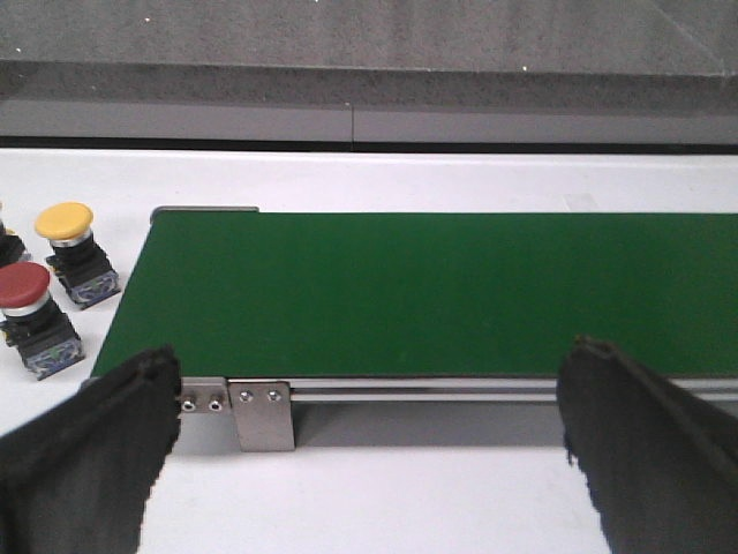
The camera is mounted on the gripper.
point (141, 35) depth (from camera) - 59.4 cm.
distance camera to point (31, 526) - 6.6 cm.
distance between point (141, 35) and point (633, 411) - 63.0 cm.
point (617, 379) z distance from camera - 9.1 cm.
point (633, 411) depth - 8.6 cm.
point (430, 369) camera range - 32.1 cm.
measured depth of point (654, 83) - 56.6 cm.
